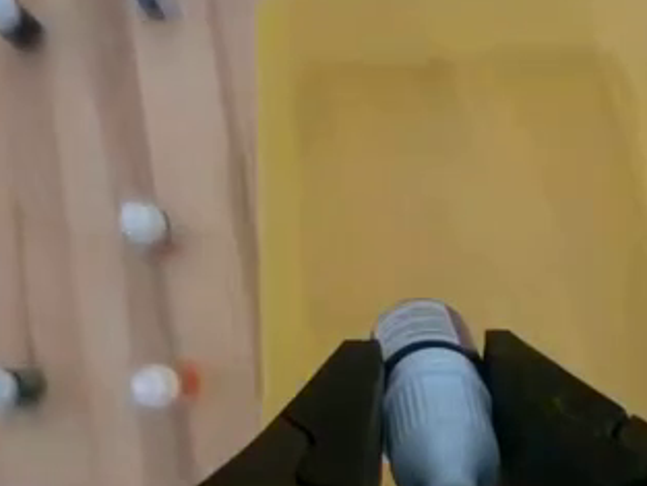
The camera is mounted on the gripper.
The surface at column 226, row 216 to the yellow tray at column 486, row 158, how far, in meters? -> My estimate is 0.130m.
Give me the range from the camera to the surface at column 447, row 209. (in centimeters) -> It's about 31.8cm away.
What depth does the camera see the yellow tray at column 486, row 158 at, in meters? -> The camera is 0.320m from the yellow tray at column 486, row 158.
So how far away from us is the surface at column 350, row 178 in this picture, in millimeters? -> I'd say 325mm.
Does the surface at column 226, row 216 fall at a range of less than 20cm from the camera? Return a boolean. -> False
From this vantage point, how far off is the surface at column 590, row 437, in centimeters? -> 6.7cm.
